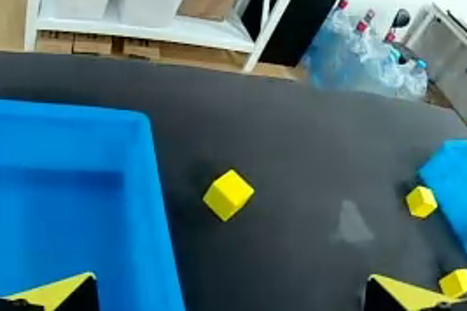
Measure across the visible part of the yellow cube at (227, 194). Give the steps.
Real size ≈ 4.2 cm
Endpoints: (212, 210), (244, 178)
Apparent size = √((244 − 212)² + (210 − 178)²) = 45 px
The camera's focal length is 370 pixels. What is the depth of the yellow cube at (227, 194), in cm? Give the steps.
Depth = focal length × real size ÷ apparent size = 370 × 4.2 ÷ 45 = 34.5 cm
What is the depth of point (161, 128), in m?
0.391
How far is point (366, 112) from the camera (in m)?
0.605
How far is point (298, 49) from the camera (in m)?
2.036
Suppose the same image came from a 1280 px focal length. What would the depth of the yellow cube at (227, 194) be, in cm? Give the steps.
Depth = focal length × real size ÷ apparent size = 1280 × 4.2 ÷ 45 = 119.5 cm
